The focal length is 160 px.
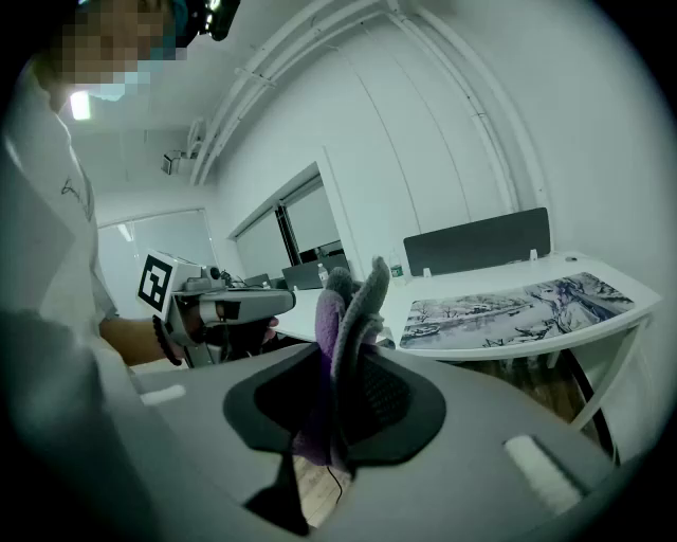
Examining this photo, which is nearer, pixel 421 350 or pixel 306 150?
pixel 421 350

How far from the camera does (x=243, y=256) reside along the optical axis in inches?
95.40

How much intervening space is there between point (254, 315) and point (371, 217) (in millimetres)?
1021

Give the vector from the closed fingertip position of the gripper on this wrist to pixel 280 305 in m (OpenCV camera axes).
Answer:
(-0.059, -0.007, 0.066)

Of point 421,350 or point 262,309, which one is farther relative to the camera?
point 421,350

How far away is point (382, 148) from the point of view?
2.877 feet

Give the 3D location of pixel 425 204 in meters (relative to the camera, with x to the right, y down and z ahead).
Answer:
(0.516, -0.360, 0.853)

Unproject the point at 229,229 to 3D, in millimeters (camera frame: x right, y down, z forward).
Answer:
(-1767, -578, 2241)

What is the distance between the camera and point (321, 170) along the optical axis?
1.129 metres

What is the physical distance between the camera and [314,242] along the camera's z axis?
161.3 centimetres

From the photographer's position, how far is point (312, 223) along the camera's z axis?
156.7 centimetres

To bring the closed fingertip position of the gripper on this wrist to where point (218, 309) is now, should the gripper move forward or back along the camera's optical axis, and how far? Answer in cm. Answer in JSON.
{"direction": "forward", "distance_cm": 4.0}

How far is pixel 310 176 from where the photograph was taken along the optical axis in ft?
4.428

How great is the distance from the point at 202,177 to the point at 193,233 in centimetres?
92.6

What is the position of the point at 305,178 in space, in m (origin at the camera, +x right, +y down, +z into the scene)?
(-0.316, -0.809, 1.367)

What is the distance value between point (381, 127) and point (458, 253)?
2.987 ft

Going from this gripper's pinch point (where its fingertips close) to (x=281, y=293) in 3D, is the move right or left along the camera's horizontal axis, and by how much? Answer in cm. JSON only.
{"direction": "left", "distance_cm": 5.8}

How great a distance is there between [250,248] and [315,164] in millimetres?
1676

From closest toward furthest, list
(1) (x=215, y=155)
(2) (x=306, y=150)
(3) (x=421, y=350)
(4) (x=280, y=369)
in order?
1. (4) (x=280, y=369)
2. (3) (x=421, y=350)
3. (2) (x=306, y=150)
4. (1) (x=215, y=155)

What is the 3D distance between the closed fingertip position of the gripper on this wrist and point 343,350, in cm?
2.8

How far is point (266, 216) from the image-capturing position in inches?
73.36

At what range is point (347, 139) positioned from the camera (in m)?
0.966

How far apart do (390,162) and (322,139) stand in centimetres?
59.9

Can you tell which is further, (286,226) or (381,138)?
(286,226)

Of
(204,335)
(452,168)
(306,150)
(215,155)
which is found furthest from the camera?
(215,155)

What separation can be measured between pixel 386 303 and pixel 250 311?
67.0 cm

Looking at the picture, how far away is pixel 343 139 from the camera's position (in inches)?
38.63
